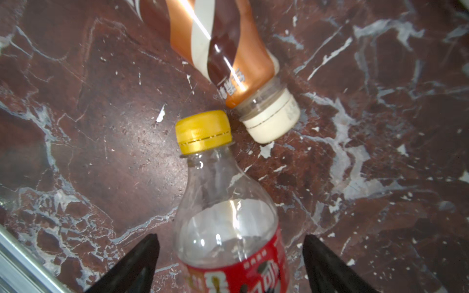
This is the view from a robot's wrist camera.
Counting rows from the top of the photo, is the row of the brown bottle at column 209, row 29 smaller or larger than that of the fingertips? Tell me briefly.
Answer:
The row number is smaller for the brown bottle at column 209, row 29.
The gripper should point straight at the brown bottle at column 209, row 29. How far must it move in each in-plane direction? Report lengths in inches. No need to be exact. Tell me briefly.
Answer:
Roughly 0 inches to the left and 4 inches up.
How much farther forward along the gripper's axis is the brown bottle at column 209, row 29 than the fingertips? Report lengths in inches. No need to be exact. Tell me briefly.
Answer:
1 inch forward.
